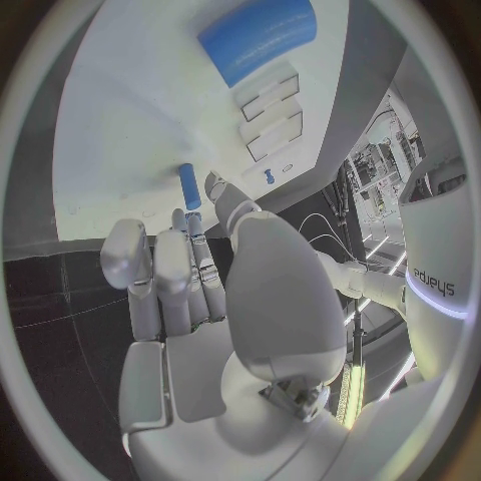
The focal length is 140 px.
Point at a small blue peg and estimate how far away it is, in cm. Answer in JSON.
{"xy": [189, 186], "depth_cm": 12.7}
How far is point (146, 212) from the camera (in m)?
0.186
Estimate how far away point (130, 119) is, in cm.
6.6
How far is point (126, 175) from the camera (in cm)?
10.8
